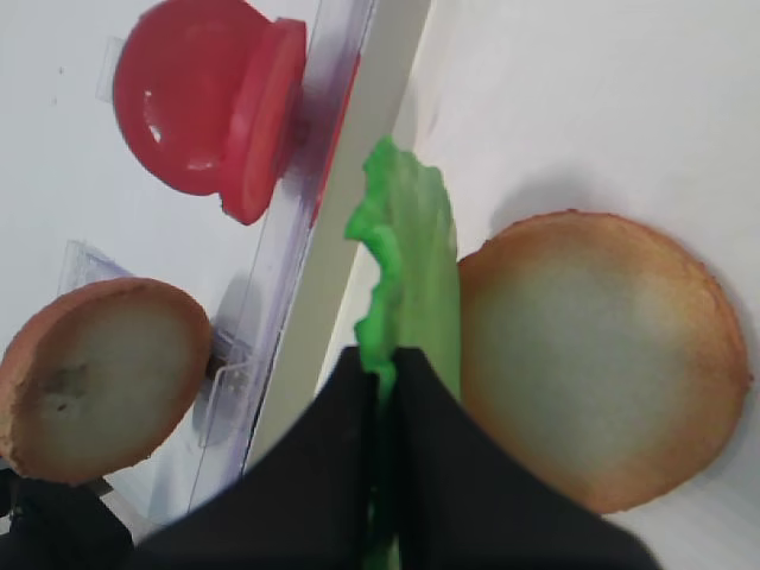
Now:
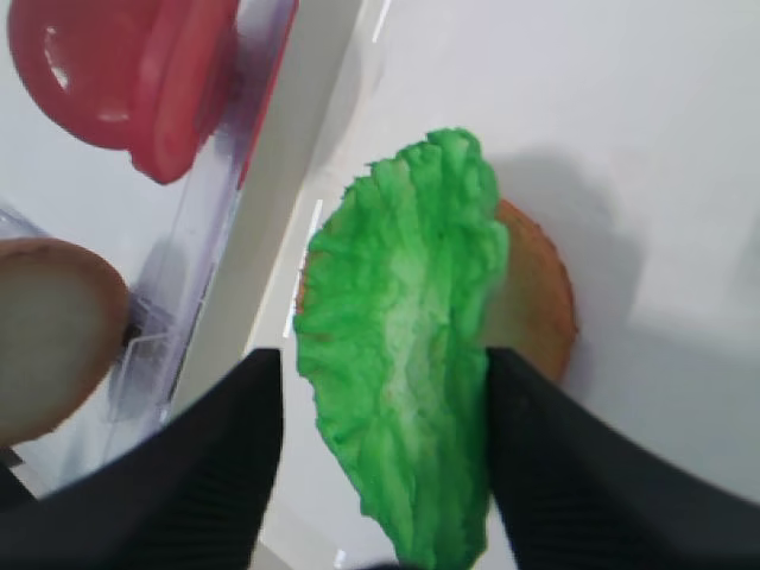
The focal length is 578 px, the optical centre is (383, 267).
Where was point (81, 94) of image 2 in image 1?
[172, 146]
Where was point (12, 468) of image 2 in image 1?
[102, 497]
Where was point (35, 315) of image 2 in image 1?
[132, 349]
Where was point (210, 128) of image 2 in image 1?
[282, 172]
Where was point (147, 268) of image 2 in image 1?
[225, 304]
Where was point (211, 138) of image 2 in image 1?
[281, 180]
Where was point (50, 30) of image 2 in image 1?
[147, 93]
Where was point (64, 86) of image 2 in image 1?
[158, 140]
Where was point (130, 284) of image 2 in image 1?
[210, 319]
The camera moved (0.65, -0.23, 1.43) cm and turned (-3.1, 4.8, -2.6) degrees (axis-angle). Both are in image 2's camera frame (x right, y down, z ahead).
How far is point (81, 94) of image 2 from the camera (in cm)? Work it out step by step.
Match in image 1: (172, 146)
Lens distortion: small
With the camera's turn undone = (172, 146) rotated by (3.1, -4.8, 2.6) degrees = (119, 97)
Shift in x = 119 - 81 = 38 px
Pixels from centre = 119 - 383 = -264 px
Depth = (focal length * move right - pixels from centre * move ahead) / shift = (578 * 0.65 - (-264) * 1.43) / 38 = (375.7 - (-377.52)) / 38 = 753.22 / 38 = 19.8 cm
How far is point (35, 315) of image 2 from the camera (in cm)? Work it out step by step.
Match in image 1: (132, 349)
Lens distortion: small
With the camera's turn undone = (132, 349) rotated by (3.1, -4.8, 2.6) degrees = (71, 307)
Shift in x = 71 - 35 = 36 px
Pixels from centre = 71 - 383 = -312 px
Depth = (focal length * move right - pixels from centre * move ahead) / shift = (578 * 0.65 - (-312) * 1.43) / 36 = (375.7 - (-446.16)) / 36 = 821.86 / 36 = 22.8 cm
